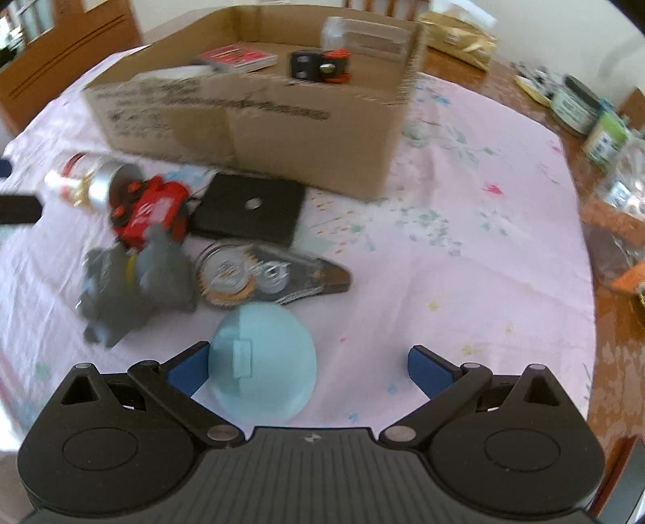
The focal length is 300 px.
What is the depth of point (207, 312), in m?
0.16
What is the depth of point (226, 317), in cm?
12.7
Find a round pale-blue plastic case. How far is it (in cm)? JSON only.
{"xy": [262, 362], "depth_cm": 11.6}
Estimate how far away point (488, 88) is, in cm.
30.4
